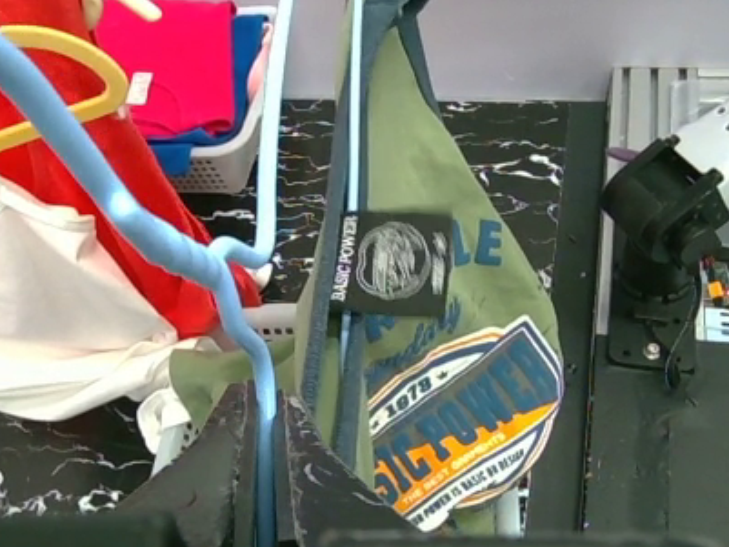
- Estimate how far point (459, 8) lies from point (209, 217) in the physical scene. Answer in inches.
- 15.0 inches
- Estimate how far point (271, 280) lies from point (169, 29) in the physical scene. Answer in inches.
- 13.5 inches
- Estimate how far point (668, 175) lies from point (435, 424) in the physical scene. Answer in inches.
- 12.3 inches
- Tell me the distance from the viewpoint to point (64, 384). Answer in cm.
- 56.7 centimeters
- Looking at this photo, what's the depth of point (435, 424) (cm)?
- 41.4 centimeters
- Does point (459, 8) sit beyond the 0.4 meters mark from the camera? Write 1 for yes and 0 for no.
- 1
